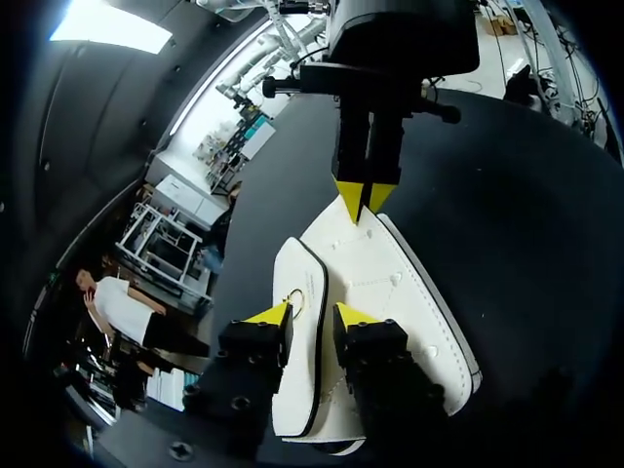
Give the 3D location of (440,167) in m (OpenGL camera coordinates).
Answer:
(0.144, 0.073, -0.191)

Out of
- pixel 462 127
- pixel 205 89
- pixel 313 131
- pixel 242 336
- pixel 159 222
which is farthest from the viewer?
pixel 205 89

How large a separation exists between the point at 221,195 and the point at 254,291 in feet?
18.008

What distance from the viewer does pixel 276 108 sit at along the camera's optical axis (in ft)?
14.683

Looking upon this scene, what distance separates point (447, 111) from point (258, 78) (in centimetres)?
260.3

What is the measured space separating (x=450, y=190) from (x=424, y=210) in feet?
0.116

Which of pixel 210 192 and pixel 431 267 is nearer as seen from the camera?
pixel 431 267

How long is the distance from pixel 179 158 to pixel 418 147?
20.763 feet

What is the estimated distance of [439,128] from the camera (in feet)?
0.706

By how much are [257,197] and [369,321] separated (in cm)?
64.8

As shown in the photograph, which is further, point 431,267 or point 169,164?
point 169,164

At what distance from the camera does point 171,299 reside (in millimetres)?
2618

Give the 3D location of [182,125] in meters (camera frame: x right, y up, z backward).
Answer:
(-3.575, 2.962, -4.340)

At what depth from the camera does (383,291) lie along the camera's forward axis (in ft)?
0.383

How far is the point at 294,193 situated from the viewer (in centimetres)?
45.2

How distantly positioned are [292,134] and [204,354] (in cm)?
207.4

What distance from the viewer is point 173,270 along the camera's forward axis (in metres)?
2.880

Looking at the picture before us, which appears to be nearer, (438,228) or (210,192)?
(438,228)

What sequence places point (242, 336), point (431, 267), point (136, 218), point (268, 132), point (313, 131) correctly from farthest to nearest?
1. point (136, 218)
2. point (268, 132)
3. point (313, 131)
4. point (431, 267)
5. point (242, 336)

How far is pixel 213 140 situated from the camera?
4.763m

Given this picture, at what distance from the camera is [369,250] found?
0.138 metres

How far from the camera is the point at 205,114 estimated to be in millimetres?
4365

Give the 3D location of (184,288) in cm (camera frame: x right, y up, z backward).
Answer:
(-199.4, -87.9, -271.9)
